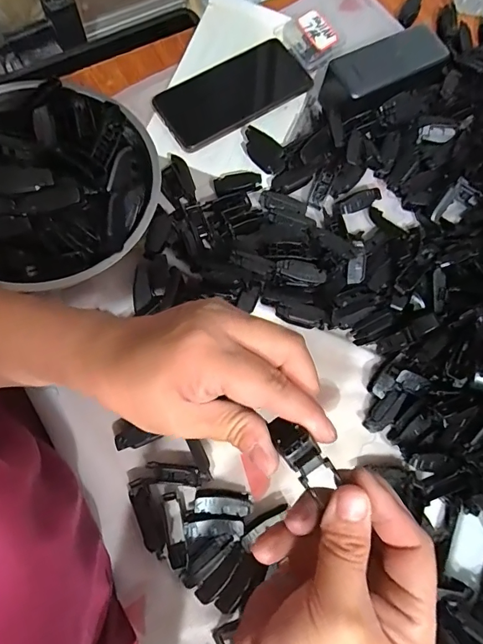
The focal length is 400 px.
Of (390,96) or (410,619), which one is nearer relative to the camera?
(410,619)

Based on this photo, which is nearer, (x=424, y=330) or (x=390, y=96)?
(x=424, y=330)

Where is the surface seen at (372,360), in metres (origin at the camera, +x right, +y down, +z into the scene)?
(0.126, 0.037, 0.389)

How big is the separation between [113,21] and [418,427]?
128.2 centimetres

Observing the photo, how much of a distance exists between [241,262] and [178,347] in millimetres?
212

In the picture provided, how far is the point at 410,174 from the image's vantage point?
1.381ft

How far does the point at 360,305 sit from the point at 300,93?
250 mm

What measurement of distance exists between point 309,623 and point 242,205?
0.35 metres

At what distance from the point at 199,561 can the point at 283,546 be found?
16.7 cm

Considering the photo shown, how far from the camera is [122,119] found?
0.36 meters

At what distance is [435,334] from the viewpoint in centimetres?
35.3

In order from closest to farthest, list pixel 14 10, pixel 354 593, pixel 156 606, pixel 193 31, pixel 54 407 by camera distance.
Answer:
pixel 354 593
pixel 156 606
pixel 54 407
pixel 193 31
pixel 14 10

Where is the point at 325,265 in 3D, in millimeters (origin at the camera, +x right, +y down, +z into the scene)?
(79, -53, 375)

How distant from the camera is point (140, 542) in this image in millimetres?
336

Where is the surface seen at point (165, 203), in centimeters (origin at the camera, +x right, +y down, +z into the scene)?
(-7.9, -12.3, 41.8)

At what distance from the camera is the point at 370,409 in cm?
37.5

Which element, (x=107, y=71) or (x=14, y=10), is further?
(x=14, y=10)

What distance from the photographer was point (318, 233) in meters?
0.40

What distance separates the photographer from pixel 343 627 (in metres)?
0.15

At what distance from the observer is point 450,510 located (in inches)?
13.86

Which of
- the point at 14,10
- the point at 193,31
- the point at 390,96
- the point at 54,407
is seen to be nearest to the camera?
the point at 54,407

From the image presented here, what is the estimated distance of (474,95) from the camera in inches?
17.62

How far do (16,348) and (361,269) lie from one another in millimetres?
302
